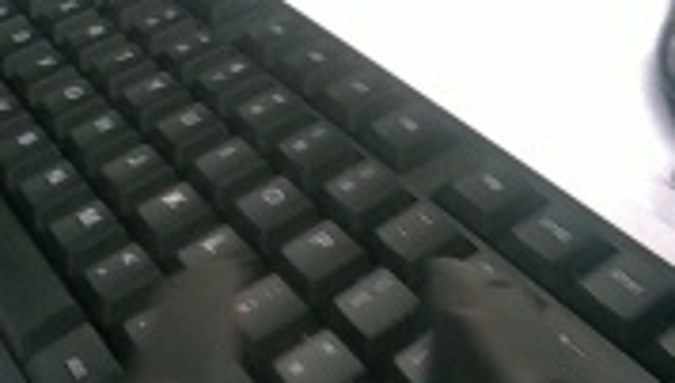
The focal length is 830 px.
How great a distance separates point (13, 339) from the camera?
0.555 feet

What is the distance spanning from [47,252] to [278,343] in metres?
0.066

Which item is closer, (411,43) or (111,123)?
(111,123)

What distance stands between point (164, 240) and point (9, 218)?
4.2 centimetres

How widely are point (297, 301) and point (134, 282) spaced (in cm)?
3.7

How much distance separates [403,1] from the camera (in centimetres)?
28.9

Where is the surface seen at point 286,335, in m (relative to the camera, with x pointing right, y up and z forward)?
(-0.011, -0.029, 0.165)

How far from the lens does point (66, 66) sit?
0.237 meters

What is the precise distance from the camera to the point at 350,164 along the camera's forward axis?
0.658 ft

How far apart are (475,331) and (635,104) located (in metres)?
0.178

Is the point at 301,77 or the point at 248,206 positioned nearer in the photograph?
the point at 248,206

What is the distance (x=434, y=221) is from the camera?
183 mm

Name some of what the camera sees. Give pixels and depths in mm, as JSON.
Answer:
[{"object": "keys", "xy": [218, 153], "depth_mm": 204}]

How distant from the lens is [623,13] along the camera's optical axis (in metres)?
0.280

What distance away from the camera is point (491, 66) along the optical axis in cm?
26.2

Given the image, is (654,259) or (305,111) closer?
(654,259)

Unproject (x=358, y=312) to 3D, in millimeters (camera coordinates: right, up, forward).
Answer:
(4, -25, 166)

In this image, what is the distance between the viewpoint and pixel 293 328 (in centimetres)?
16.6
